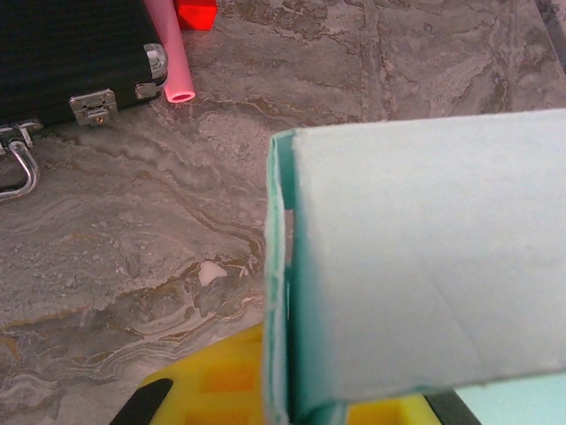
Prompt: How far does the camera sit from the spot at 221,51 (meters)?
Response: 0.304 m

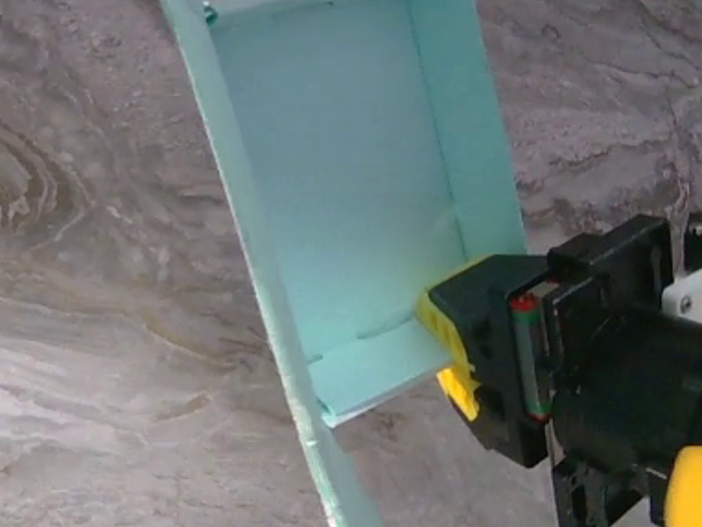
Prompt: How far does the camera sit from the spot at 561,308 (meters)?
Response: 0.225 m

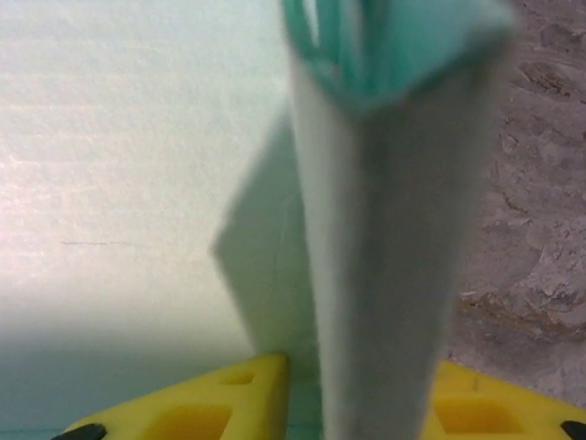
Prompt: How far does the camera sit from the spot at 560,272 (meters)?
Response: 0.290 m

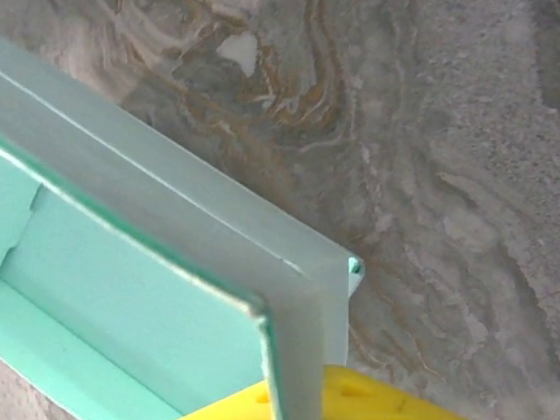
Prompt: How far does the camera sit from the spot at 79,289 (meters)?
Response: 0.232 m

